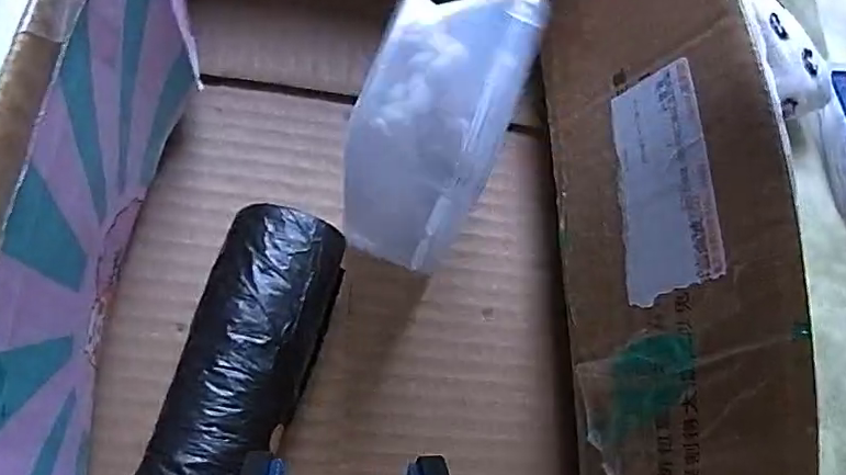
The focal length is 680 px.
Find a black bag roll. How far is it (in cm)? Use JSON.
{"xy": [269, 294], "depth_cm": 18.1}
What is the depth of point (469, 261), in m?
0.22
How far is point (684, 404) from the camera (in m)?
0.15
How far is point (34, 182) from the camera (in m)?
0.12
